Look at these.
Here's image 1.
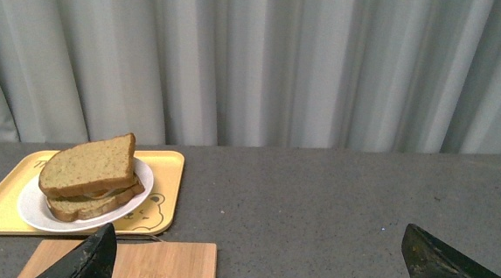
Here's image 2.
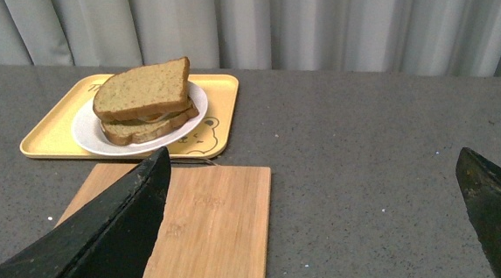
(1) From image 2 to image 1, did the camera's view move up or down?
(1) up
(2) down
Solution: (1) up
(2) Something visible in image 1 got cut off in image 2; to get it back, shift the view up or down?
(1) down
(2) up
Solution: (2) up
